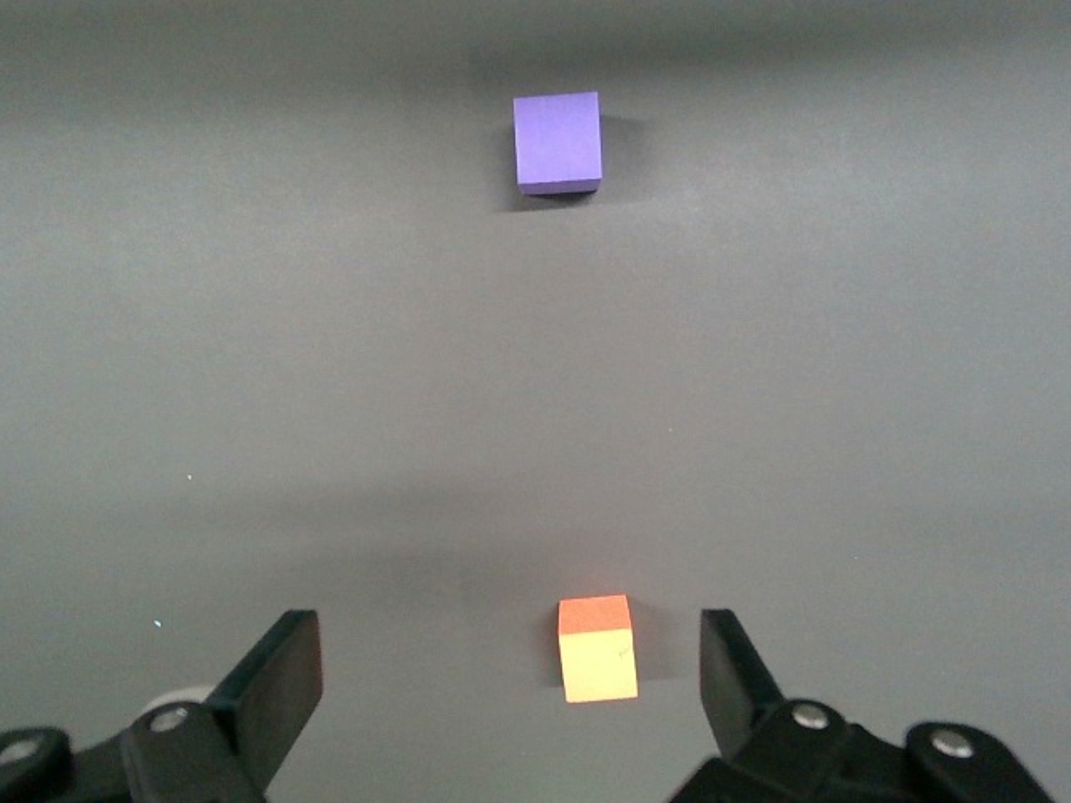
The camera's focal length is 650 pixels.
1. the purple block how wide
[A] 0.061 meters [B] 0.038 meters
A
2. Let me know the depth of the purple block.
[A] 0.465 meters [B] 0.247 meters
A
